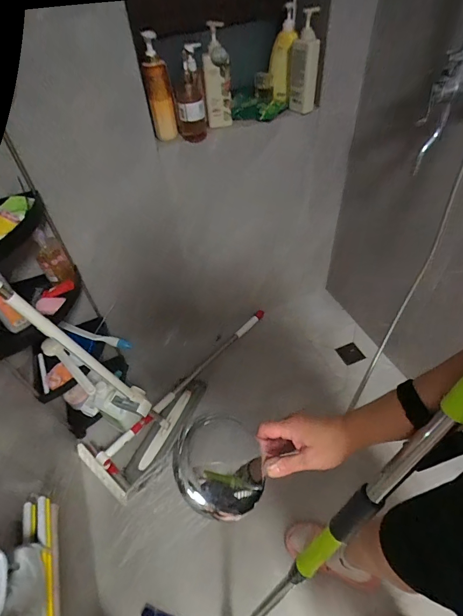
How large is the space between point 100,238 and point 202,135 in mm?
609

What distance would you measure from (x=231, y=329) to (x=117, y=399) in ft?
2.266

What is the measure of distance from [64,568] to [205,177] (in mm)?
1356

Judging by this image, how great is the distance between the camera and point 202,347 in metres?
1.784

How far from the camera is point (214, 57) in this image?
0.962m

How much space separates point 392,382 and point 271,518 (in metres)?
0.864

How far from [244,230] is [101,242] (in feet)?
2.098

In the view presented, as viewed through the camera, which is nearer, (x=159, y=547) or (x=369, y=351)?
(x=159, y=547)

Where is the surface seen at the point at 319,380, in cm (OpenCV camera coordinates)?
(42.2, 34.7, 167.3)

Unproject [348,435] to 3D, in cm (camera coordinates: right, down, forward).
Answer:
(14.3, 15.7, 42.9)

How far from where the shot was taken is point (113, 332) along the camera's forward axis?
1.665m

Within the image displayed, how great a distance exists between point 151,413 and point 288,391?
0.693 meters

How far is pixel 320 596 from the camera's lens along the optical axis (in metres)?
1.043

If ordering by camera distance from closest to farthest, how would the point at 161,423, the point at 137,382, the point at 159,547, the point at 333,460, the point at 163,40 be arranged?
the point at 333,460 < the point at 163,40 < the point at 159,547 < the point at 161,423 < the point at 137,382

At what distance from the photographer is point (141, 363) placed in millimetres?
1680

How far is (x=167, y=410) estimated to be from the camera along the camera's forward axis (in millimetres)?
1405

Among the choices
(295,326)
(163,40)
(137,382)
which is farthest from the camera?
(295,326)

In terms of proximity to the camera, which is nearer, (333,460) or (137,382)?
(333,460)

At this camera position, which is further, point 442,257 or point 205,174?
point 205,174

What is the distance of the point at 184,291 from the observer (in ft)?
5.634

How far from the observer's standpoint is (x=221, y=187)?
138.5 cm

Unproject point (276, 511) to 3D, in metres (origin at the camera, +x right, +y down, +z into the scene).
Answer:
(0.150, 0.674, 1.152)

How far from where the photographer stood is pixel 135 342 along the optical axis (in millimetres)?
1686
